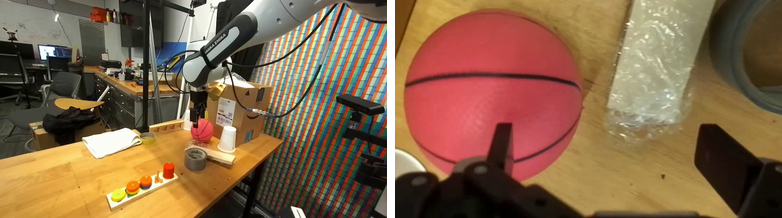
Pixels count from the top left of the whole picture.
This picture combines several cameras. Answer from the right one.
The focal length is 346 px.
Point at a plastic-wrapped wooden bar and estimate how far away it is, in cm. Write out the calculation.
Pixel: (662, 34)
Opposite edges: (628, 11), (704, 34)
Size in the image = √((704 - 628)² + (34 - 11)²) = 79 px
Actual size ≈ 5.7 cm
Distance = focal length × actual size / size in the image = 346 × 5.7 / 79 = 25.0 cm
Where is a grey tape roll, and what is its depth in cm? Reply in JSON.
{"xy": [728, 39], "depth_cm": 22.1}
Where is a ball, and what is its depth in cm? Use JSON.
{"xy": [492, 98], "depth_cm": 18.6}
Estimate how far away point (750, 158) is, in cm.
12.7
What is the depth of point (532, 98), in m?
0.19
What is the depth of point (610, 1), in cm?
26.9
